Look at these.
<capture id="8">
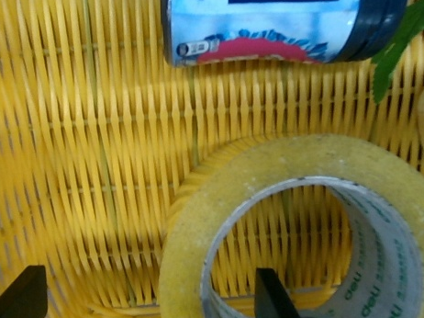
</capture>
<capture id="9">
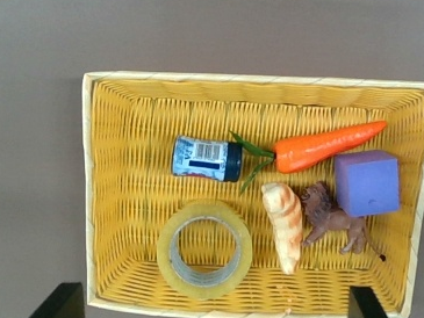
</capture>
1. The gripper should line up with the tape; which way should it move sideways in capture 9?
left
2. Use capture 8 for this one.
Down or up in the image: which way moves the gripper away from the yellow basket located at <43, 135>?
down
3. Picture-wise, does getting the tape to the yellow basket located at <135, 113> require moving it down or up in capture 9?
up
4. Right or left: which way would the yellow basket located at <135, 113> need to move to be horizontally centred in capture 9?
right
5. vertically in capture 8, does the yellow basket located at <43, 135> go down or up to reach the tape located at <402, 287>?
down
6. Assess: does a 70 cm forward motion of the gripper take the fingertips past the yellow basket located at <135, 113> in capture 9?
yep
